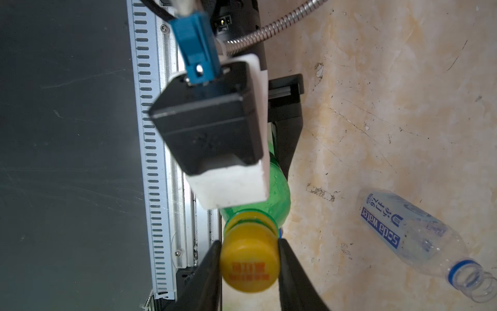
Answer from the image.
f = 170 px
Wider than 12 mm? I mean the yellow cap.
Yes
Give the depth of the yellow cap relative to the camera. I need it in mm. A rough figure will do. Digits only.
79
